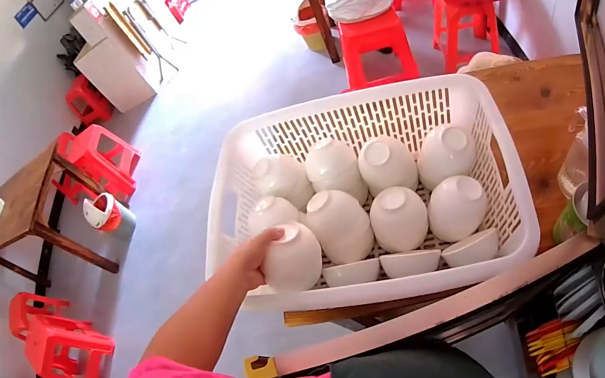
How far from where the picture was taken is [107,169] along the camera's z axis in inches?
86.59

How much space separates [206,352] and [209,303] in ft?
0.22

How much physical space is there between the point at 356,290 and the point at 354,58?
1372 millimetres

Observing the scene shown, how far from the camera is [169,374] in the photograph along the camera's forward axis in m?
0.32

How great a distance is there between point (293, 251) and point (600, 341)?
0.69 m

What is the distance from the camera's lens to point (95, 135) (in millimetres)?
2048

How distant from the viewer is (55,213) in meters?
2.68

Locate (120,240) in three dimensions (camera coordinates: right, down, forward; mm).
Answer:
(-1271, 342, 2136)

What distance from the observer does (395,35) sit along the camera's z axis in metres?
1.56

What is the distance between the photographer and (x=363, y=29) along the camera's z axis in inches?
61.18

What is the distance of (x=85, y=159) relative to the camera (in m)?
2.05

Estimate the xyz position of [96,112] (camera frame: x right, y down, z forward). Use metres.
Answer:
(-2.189, -0.783, 3.093)

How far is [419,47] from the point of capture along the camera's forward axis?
2.31m

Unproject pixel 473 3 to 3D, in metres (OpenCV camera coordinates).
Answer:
(0.798, -0.919, 1.357)

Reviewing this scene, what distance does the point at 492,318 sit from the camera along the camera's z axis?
0.94 metres
